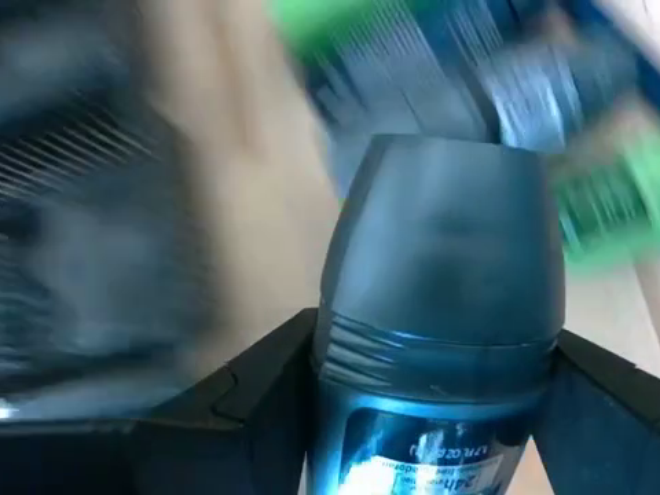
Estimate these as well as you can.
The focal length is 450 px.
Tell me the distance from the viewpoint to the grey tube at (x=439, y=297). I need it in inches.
2.7 inches.
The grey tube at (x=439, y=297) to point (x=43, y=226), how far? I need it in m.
0.226 metres.
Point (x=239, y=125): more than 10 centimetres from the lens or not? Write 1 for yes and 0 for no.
1
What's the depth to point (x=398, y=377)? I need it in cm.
6.9 centimetres.
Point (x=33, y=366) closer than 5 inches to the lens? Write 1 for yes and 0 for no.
0
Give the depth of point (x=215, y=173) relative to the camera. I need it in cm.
21.2 centimetres.
